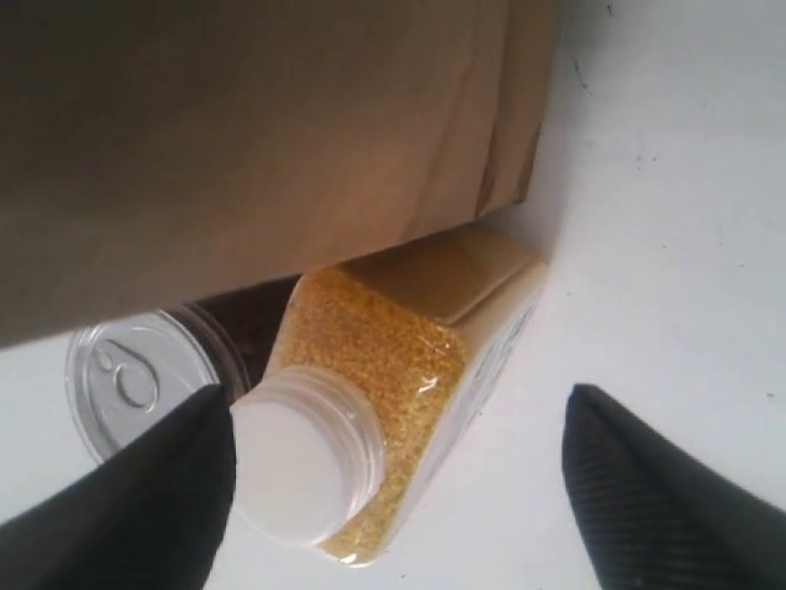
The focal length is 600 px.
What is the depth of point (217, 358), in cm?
20.3
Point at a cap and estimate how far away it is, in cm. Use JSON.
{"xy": [295, 462], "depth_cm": 14.2}
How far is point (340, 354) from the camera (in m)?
0.163
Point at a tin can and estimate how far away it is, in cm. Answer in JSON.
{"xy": [129, 374], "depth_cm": 21.9}
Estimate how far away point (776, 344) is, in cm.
23.5
